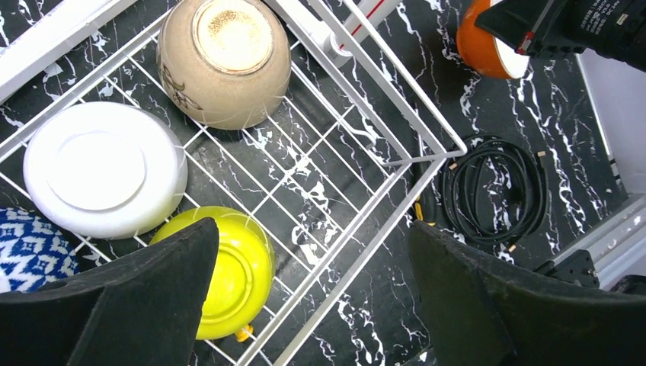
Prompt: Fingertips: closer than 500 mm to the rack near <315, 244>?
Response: yes

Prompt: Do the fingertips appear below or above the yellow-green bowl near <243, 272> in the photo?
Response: above

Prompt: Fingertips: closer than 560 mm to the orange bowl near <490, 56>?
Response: yes

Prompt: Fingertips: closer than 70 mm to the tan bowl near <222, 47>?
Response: no

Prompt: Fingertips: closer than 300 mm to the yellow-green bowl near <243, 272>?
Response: yes

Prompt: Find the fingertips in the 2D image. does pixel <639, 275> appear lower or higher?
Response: lower

